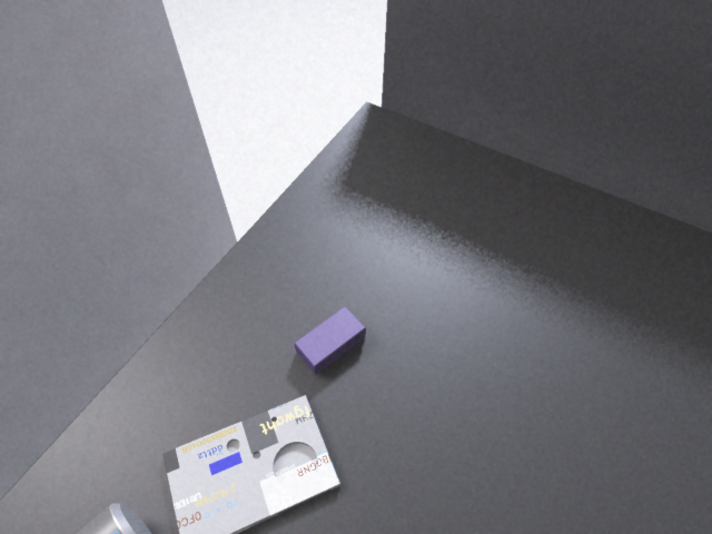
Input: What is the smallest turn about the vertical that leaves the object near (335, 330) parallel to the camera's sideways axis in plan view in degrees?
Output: 40 degrees.
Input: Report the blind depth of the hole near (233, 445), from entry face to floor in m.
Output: 0.004 meters.
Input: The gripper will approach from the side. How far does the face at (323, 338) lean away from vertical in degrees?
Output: 90 degrees.
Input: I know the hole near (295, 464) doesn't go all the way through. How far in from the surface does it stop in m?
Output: 0.005 meters.
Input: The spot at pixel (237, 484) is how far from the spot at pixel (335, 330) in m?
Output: 0.146 meters.
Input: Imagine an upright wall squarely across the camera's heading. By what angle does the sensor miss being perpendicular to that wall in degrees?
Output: 35 degrees.
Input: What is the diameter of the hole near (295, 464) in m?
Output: 0.036 meters.
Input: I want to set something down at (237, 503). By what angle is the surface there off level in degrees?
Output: 0 degrees.
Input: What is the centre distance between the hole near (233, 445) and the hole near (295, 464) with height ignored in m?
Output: 0.053 meters.
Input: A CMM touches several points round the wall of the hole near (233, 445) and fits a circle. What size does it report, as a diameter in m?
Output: 0.011 meters.
